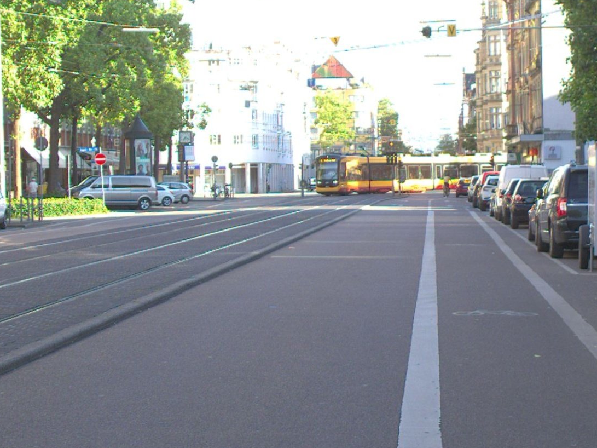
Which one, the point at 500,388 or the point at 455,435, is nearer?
the point at 455,435

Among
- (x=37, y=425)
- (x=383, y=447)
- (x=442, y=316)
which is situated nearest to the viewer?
(x=383, y=447)

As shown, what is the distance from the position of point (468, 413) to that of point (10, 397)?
10.3 feet

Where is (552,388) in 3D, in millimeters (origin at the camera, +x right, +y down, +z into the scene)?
(1781, 1144, 13155)

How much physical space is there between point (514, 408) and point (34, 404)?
3122mm

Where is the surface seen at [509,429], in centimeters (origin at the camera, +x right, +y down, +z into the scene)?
(125, 121, 1119)

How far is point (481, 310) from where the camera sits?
799 inches

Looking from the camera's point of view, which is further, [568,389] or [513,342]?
[513,342]

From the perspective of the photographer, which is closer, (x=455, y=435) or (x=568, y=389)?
(x=455, y=435)

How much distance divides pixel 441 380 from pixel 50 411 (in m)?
3.09

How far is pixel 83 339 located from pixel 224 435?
582cm

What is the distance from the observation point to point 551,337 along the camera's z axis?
17167 mm

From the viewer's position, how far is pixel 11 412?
11857mm

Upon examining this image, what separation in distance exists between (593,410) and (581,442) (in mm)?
1434

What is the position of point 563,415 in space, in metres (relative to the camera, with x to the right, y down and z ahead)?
(1.64, 1.18, 11.67)

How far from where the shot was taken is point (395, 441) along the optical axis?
1069 cm

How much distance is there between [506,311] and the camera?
2033cm

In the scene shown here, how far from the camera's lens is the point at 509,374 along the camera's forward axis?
1400 cm

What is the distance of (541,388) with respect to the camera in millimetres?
13107

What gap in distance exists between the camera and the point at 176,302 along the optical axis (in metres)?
21.5

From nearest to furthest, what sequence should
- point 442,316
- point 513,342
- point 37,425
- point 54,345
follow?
point 37,425, point 54,345, point 513,342, point 442,316

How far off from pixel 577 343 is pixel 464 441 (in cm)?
598

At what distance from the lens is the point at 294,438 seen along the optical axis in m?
10.9
